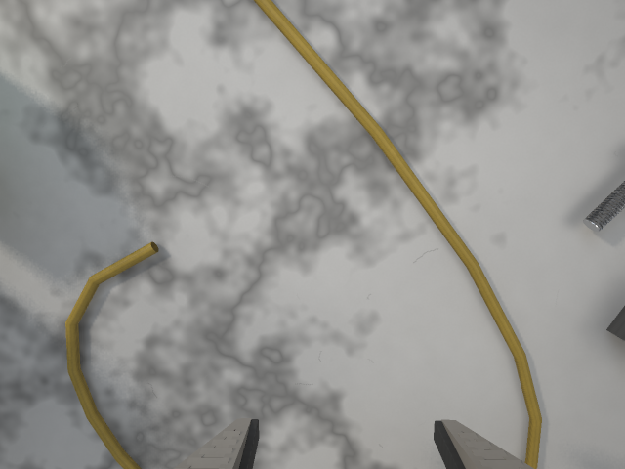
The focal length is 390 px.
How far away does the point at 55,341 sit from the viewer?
0.194 metres

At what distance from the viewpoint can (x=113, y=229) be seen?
0.603 ft

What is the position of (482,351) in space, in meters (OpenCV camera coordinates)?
(0.083, 0.057, 0.190)

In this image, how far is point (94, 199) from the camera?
7.16 inches

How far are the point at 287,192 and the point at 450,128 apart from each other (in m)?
0.078

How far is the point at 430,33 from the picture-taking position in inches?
6.59

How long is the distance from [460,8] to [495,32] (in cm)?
1.8

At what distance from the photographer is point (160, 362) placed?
19.4 cm

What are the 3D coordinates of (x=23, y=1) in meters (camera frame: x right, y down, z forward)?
(-0.124, -0.100, 0.169)

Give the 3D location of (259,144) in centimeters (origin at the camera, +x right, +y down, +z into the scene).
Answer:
(-2.4, -4.1, 17.6)

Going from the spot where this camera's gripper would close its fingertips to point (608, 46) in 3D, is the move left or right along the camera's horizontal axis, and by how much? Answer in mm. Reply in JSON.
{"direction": "right", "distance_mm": 116}

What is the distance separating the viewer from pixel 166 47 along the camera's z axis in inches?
6.71

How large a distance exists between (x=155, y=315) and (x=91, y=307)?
32 mm

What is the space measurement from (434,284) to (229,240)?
0.324ft

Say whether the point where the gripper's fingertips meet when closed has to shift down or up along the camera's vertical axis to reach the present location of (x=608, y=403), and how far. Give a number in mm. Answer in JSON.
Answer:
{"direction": "down", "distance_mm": 21}

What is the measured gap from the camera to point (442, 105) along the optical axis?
0.172 metres

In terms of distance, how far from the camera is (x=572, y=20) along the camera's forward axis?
16.5 cm

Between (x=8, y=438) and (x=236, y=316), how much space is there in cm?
13.8

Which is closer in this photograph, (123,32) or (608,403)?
(123,32)

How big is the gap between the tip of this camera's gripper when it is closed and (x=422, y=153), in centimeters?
11.7

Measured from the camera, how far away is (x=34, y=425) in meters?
0.201

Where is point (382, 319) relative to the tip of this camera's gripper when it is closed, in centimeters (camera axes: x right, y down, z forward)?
(2.3, -2.1, 6.4)

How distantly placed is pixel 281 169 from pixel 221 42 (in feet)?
0.197

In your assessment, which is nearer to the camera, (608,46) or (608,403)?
(608,46)
